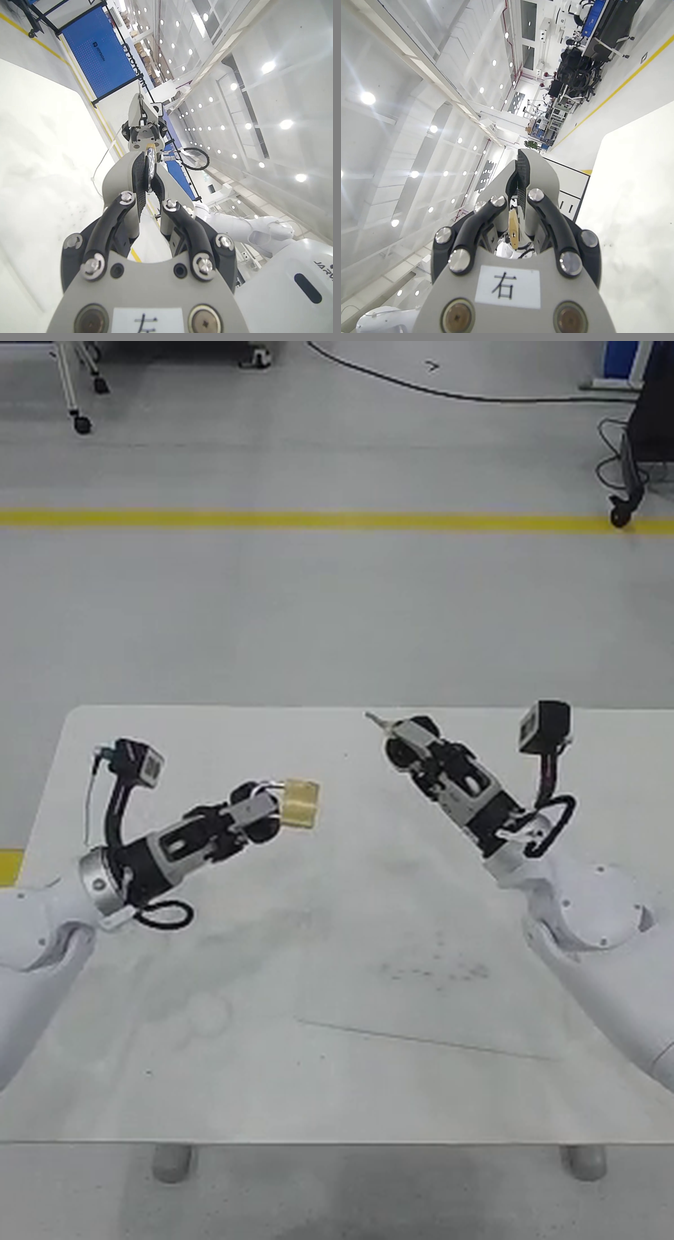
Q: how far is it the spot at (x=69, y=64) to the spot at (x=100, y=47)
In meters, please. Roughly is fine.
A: 0.7 metres
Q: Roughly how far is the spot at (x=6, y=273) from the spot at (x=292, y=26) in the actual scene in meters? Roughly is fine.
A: 5.2 metres
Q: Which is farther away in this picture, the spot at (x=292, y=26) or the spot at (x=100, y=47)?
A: the spot at (x=292, y=26)
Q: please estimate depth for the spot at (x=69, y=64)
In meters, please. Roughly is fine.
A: 2.6 metres
